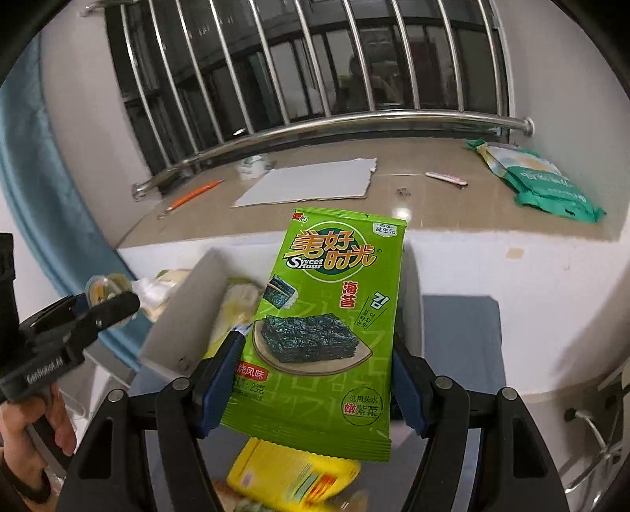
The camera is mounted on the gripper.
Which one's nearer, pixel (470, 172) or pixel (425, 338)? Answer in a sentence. Between pixel (425, 338) and pixel (470, 172), the nearer to the camera turns out to be pixel (425, 338).
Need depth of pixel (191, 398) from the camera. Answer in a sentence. The camera's distance to pixel (191, 398) comes out to 6.7 centimetres.
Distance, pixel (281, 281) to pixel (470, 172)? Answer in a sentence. distance from pixel (281, 281) to pixel (470, 172) is roughly 46.5 centimetres
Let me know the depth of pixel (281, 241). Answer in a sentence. Pixel (281, 241) lies at roughly 32.5 centimetres from the camera.
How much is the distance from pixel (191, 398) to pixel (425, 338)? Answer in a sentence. Measured in 3D, the distance from pixel (191, 398) to pixel (425, 338) is 30.0 centimetres.
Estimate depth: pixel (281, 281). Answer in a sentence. From the lens, pixel (281, 281) is about 12.8 centimetres away.
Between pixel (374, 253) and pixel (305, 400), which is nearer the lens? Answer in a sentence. For pixel (305, 400) versus pixel (374, 253), closer to the camera is pixel (305, 400).
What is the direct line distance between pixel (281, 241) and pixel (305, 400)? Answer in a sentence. A straight line from pixel (281, 241) to pixel (305, 400) would be 25.5 centimetres long.
